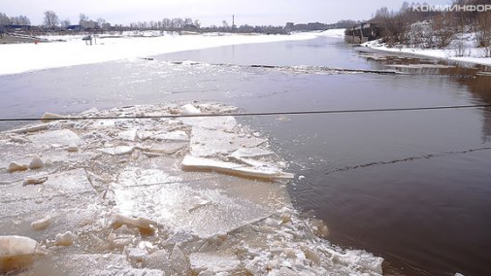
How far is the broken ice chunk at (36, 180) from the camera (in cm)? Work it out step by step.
Edge pixels: (23, 182), (47, 179)
Physical size ≈ 30.2 cm
Size in the image = √((47 − 23)² + (182 − 179)²) = 24 px
Focal length ≈ 330 px
Depth = focal length × physical size ÷ size in the image = 330 × 30.2 ÷ 24 = 415.2 cm
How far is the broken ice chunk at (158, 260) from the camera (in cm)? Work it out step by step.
Edge pixels: (143, 260), (169, 260)
Physical size ≈ 21.3 cm
Size in the image = 169 − 143 = 26 px
Depth = focal length × physical size ÷ size in the image = 330 × 21.3 ÷ 26 = 270.3 cm
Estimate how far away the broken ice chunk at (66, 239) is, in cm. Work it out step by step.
Edge pixels: (54, 238), (74, 238)
Physical size ≈ 17.8 cm
Size in the image = 74 − 54 = 20 px
Depth = focal length × physical size ÷ size in the image = 330 × 17.8 ÷ 20 = 293.7 cm
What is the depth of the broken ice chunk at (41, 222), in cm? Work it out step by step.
Edge pixels: (31, 227), (51, 219)
Physical size ≈ 21.0 cm
Size in the image = √((51 − 31)² + (227 − 219)²) = 22 px
Depth = focal length × physical size ÷ size in the image = 330 × 21.0 ÷ 22 = 315.0 cm
